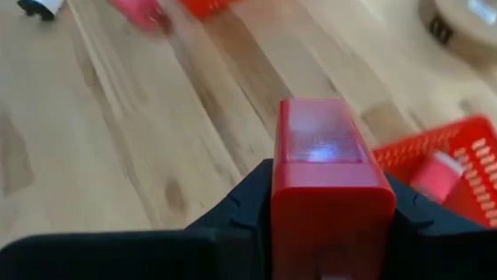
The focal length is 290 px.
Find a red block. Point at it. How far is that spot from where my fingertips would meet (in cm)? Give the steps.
Where the fingertips would meet: pixel (318, 168), depth ~ 10.9 cm
Red block: pixel (332, 200), depth ~ 6.4 cm
Forward = object depth - fingertip depth = 6.4 - 10.9 = -4.5 cm
Right of the fingertips ~ -0.1 cm
Down from the fingertips ~ 0.0 cm
Straight-line distance = sqrt(forward**2 + right**2 + down**2) = sqrt((-4.5)**2 + (-0.1)**2 + 0.0**2) = 4.5 cm
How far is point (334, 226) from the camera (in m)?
0.066
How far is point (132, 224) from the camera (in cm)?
27.1
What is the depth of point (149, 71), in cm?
32.8
